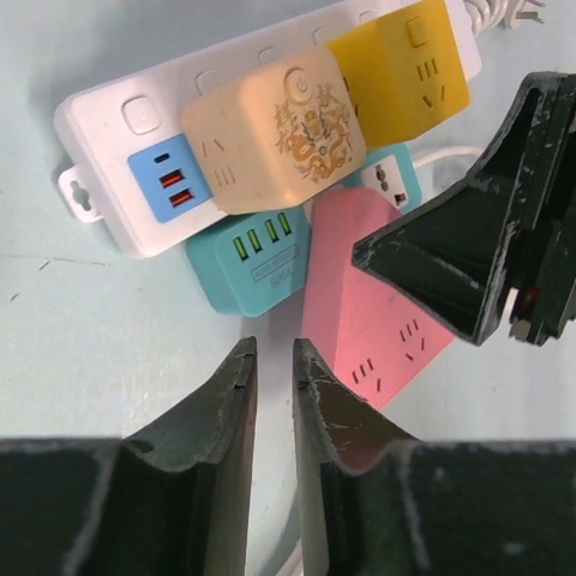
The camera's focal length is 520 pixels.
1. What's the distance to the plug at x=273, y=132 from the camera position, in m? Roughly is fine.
I'd estimate 0.21 m.
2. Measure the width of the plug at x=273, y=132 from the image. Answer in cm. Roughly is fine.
Roughly 7 cm.
